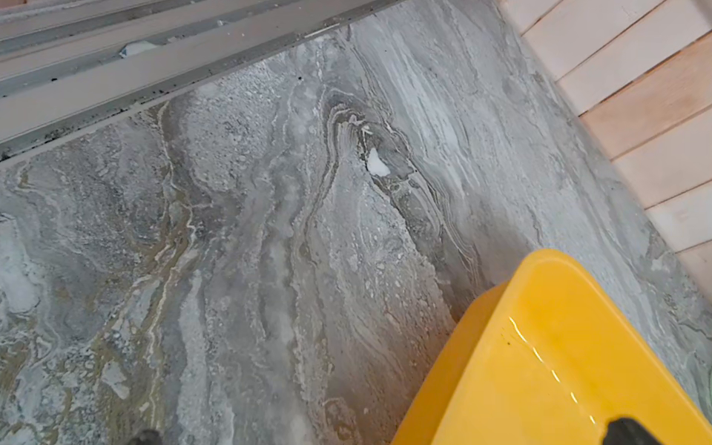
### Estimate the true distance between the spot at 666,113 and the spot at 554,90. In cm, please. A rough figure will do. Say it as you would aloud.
twelve centimetres

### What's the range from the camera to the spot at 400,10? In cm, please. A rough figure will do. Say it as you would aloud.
forty-four centimetres

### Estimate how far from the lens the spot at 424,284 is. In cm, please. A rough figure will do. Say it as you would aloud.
thirty-four centimetres

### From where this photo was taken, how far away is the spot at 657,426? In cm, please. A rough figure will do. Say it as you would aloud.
thirty-four centimetres

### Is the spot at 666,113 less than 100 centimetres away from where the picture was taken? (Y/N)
Y

